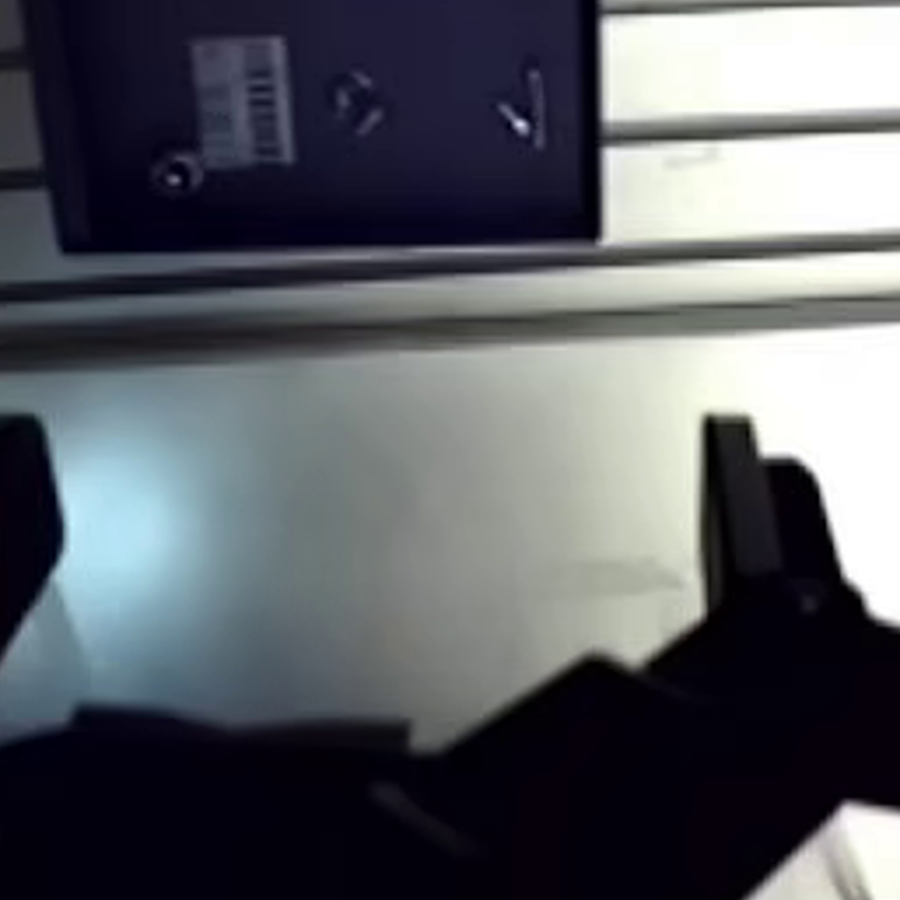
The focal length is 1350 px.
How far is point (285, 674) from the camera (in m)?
0.60
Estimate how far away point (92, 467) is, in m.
0.55
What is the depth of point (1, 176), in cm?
50.7
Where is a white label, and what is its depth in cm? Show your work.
Location: (236, 61)
Endpoints: (237, 40), (248, 166)
Apparent span = sqrt((248 - 237)^2 + (166 - 40)^2) = 126 px
Real span ≈ 4.8 cm
Distance = focal length * real span / apparent span = 1350 * 4.8 / 126 = 51.4 cm
